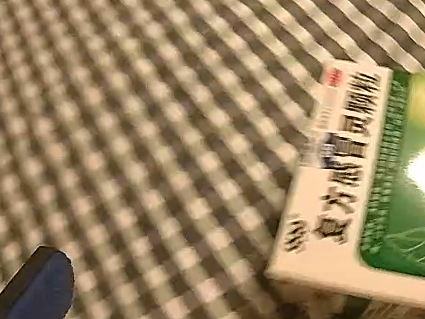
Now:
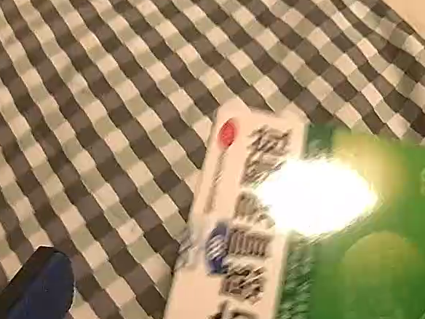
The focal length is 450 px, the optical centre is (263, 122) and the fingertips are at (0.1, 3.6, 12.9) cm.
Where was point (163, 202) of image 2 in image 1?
[284, 148]
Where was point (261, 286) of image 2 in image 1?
[359, 176]
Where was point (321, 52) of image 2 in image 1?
[410, 35]
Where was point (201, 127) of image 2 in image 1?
[315, 91]
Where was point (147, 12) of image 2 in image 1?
[264, 0]
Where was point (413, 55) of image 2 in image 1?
out of view
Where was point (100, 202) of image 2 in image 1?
[232, 149]
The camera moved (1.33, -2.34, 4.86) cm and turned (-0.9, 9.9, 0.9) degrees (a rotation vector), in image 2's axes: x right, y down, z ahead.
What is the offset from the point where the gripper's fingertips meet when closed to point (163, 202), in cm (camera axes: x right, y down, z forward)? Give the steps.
Match in image 1: (284, 148)
Lens distortion: small
Without the rotation = (284, 148) rotated by (0.9, -9.9, -0.9) degrees = (206, 141)
Disparity in y = 141 - 202 = -61 px
Pixels from centre = 141 - 122 = 19 px
Depth = (focal length * move down - pixels from centre * move ahead) / disparity = (450 * (-2.34) - 19 * 4.86) / (-61) = (-1053 - 92.34) / (-61) = -1145.34 / (-61) = 18.8 cm
Right of the camera ≈ -4.3 cm
Down from the camera ≈ 3.4 cm
Offset = (right, down, depth) - fingertips = (-4.3, 3.4, 18.8) - (0.1, 3.6, 12.9) = (-4.4, -0.2, 5.9) cm
Would the fingertips close on that exact spot? no
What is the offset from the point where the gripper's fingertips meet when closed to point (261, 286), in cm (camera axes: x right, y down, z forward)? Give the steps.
Match in image 1: (359, 176)
Lens distortion: small
Without the rotation = (359, 176) rotated by (0.9, -9.9, -0.9) degrees = (280, 167)
Disparity in y = 167 - 286 = -119 px
Pixels from centre = 167 - 122 = 45 px
Depth = (focal length * move down - pixels from centre * move ahead) / disparity = (450 * (-2.34) - 45 * 4.86) / (-119) = (-1053 - 218.7) / (-119) = -1271.7 / (-119) = 10.7 cm
Right of the camera ≈ 0.0 cm
Down from the camera ≈ 4.1 cm
Offset = (right, down, depth) - fingertips = (0.0, 4.1, 10.7) - (0.1, 3.6, 12.9) = (-0.1, 0.5, -2.2) cm
Would the fingertips close on that exact spot? yes
